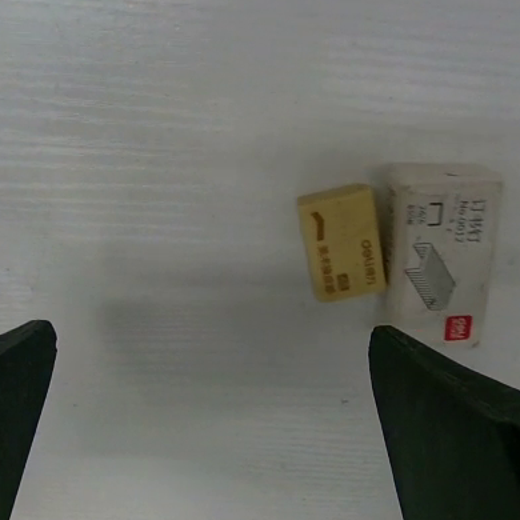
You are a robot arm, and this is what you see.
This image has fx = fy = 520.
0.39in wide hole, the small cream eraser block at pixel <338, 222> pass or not no
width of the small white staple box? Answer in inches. The span of the small white staple box from edge to edge is 1.2in.
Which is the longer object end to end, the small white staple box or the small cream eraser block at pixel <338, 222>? When the small white staple box is compared to the small cream eraser block at pixel <338, 222>, the one with the greater longest dimension is the small white staple box.
